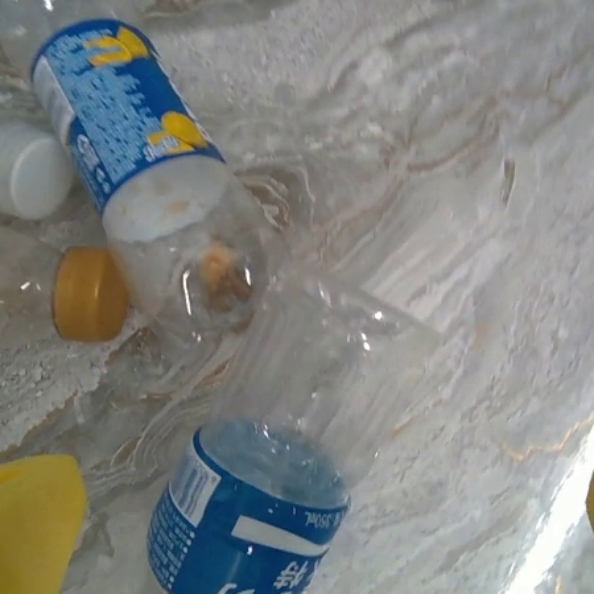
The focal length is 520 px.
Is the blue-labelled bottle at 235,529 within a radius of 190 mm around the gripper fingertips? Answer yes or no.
yes

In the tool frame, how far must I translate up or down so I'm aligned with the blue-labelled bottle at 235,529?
down: 66 mm

